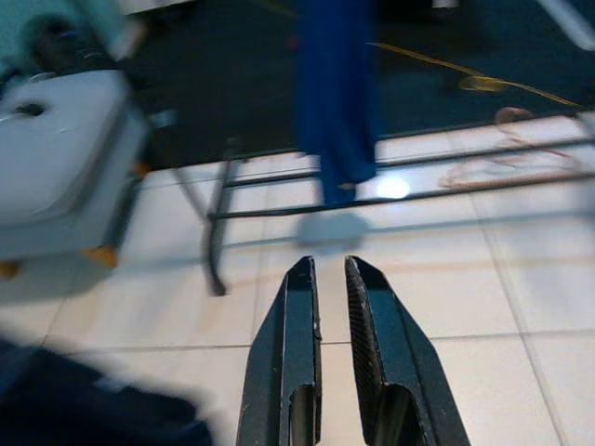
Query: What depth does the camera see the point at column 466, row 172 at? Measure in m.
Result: Approx. 1.014 meters
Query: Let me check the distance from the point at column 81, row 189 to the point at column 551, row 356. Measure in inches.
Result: Approx. 40.6 inches
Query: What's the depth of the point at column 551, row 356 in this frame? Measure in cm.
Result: Approx. 71.5 centimeters
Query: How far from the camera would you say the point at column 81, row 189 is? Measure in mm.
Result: Approx. 847 millimeters
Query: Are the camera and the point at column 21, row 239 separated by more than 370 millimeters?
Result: Yes
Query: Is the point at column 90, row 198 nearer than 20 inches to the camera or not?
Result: No
